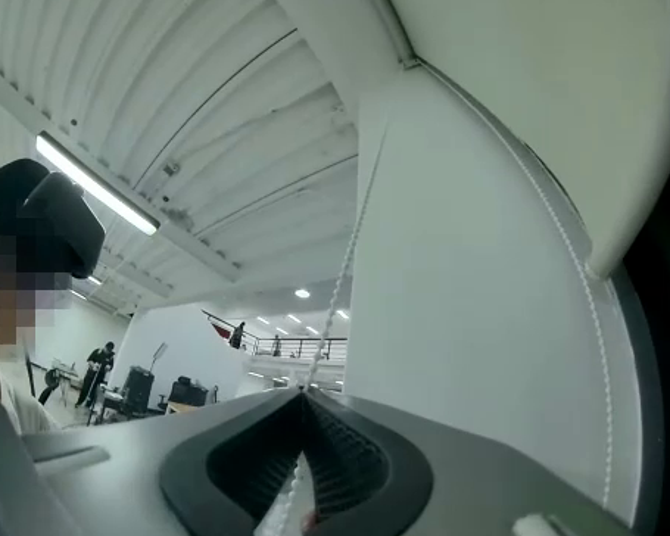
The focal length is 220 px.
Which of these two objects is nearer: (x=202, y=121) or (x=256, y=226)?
(x=202, y=121)

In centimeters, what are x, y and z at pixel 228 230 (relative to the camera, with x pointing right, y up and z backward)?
(-93.5, 34.7, -183.4)

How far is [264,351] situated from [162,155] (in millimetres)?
3993

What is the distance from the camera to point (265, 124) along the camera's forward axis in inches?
42.45

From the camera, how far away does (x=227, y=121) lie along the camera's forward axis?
1047mm

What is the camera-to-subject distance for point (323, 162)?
50.08 inches

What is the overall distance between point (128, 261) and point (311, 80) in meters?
3.41

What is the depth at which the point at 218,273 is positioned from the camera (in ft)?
7.11

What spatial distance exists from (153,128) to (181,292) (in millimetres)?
2431

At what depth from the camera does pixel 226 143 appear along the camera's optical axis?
3.829 feet

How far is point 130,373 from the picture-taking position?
272.4cm

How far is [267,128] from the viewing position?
1101mm

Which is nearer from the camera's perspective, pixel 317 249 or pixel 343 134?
pixel 343 134

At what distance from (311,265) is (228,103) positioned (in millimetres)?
1319

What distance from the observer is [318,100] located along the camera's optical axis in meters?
0.97

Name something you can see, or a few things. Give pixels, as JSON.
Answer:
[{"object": "beads", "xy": [346, 264]}]

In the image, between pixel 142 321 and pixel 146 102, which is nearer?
pixel 146 102

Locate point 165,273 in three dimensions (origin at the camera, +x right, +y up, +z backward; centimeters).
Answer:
(-242.6, -4.1, -266.7)
